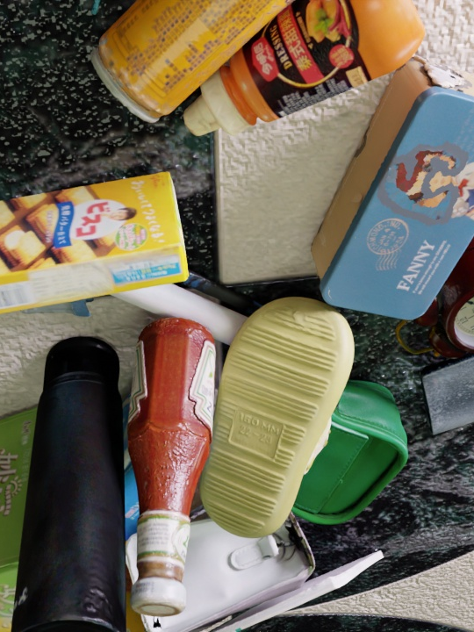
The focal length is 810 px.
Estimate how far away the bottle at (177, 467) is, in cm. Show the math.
Endpoints: (179, 318), (154, 615)
Physical size ~ 20.4 cm
Apparent size = sqrt((179 - 154)**2 + (615 - 318)**2) = 298 px
Depth = focal length * physical size / apparent size = 810 * 20.4 / 298 = 55.4 cm
